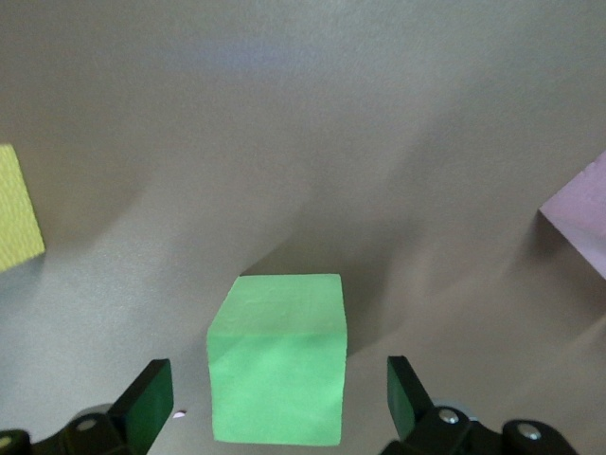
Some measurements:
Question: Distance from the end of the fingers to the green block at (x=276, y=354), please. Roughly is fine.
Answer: roughly 20 millimeters

